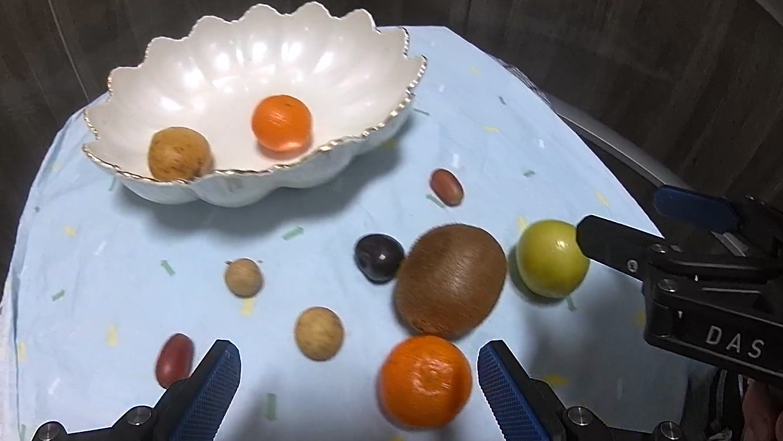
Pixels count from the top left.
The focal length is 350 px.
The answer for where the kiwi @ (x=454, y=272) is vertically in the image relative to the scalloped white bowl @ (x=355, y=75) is down.
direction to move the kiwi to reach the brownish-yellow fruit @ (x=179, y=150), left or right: left
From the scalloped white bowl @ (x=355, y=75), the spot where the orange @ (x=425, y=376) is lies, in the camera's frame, 3.2 centimeters to the right, 22.3 centimeters down and 16.8 centimeters back.
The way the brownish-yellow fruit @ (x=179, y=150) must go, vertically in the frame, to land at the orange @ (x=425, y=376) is down.
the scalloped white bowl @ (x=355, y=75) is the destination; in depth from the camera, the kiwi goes farther
